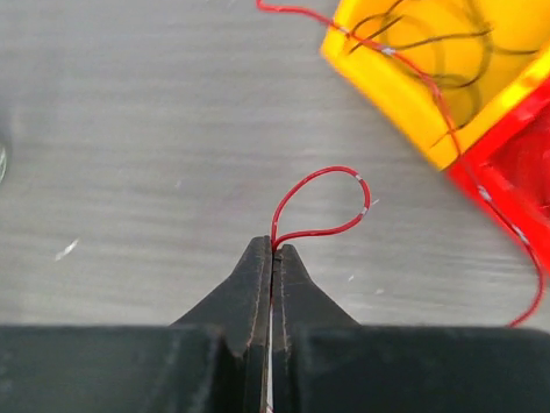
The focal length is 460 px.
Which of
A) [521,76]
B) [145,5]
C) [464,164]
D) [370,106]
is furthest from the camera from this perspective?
[145,5]

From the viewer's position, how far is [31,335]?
35mm

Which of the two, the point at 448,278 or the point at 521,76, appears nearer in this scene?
the point at 521,76

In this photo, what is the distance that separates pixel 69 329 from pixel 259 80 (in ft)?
1.110

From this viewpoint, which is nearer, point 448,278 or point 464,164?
point 464,164

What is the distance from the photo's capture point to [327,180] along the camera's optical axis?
1.108 ft

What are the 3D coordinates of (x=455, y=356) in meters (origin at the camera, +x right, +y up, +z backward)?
(0.013, -0.011, -0.034)

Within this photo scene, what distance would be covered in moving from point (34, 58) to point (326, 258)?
1.026 ft

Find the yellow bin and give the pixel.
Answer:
[535,59]

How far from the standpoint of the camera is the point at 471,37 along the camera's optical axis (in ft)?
1.048

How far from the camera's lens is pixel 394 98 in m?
0.293

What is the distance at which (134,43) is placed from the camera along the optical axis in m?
0.383

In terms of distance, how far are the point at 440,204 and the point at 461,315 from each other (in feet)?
0.255

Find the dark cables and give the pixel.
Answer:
(454, 36)

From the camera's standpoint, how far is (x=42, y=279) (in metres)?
0.384

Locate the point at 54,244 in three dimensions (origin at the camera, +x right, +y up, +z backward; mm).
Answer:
(-186, -32, -384)

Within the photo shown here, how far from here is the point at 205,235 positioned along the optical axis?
35.5cm

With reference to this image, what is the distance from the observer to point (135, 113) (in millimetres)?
378

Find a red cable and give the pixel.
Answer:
(355, 193)

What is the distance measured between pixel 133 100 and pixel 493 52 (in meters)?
0.281
